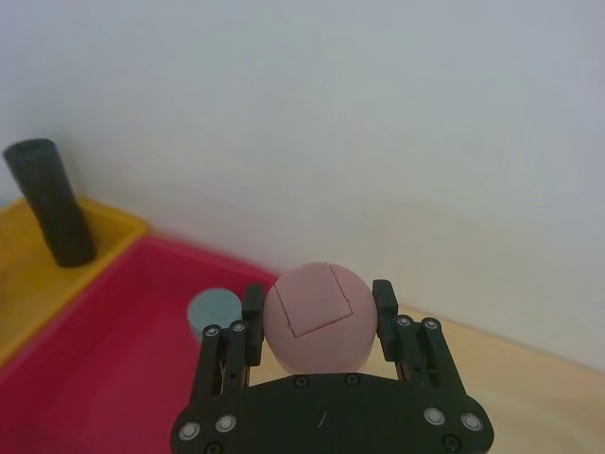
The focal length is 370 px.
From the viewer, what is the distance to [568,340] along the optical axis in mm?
313

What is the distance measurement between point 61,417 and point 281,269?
0.245m

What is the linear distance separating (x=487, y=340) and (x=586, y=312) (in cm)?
7.9

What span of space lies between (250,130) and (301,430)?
263 mm

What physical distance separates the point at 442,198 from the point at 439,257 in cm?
5.9

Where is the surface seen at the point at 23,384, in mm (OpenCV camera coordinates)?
(-238, 133, 311)

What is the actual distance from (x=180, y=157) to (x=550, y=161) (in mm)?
313

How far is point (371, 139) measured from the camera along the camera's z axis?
0.922ft

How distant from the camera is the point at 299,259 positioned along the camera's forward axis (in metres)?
0.388

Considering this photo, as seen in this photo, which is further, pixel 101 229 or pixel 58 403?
pixel 101 229

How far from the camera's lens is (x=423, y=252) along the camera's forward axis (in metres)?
0.319

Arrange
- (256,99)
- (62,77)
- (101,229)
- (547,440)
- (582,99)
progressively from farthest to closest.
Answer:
1. (101,229)
2. (62,77)
3. (547,440)
4. (256,99)
5. (582,99)

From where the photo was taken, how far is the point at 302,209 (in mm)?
348

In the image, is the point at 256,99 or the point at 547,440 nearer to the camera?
the point at 256,99

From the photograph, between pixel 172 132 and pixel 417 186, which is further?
pixel 172 132

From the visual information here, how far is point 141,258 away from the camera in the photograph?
0.420 m

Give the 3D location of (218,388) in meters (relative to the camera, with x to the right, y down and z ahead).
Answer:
(-0.030, 0.056, 0.128)

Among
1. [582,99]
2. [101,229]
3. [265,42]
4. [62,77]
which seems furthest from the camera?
[101,229]

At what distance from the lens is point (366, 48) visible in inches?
9.69

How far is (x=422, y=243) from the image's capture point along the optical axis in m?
0.315

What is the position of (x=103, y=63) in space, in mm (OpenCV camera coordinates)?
(-183, -148, 335)

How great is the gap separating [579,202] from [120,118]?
0.399 metres

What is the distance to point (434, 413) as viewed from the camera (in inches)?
4.02
